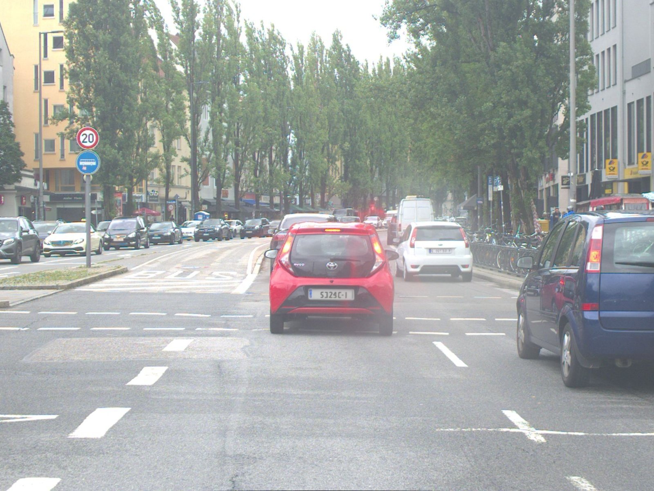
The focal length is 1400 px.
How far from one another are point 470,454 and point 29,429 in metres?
3.20

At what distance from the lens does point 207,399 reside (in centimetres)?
1165

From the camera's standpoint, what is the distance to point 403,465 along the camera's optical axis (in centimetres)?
869

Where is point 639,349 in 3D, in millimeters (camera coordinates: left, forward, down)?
(-2599, 11676, 856)

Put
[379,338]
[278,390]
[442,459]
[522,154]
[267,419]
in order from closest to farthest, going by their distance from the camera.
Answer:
1. [442,459]
2. [267,419]
3. [278,390]
4. [379,338]
5. [522,154]

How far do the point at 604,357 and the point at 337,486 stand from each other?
4.45 m

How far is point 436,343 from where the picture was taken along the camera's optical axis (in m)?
16.9

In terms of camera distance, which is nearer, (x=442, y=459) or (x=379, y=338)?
(x=442, y=459)

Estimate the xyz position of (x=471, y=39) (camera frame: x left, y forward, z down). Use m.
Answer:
(-6.85, 66.52, -9.73)

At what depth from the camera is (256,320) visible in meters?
20.0

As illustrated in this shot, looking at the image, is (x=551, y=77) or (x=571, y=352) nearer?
(x=571, y=352)

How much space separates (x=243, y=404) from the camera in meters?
11.3

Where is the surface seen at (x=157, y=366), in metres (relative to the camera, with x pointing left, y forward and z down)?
(1.68, 13.89, 1.19)

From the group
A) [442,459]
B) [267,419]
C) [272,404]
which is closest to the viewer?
[442,459]

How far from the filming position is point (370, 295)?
57.3 ft

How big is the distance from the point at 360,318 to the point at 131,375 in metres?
4.87

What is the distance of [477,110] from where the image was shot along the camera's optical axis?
209 ft

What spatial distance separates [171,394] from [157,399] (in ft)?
1.21

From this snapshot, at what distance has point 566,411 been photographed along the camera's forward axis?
36.4ft

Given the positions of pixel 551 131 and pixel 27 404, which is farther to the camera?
pixel 551 131

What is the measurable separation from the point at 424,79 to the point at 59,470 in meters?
59.1

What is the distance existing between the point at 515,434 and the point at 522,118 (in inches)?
2072

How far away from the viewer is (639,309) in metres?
11.7
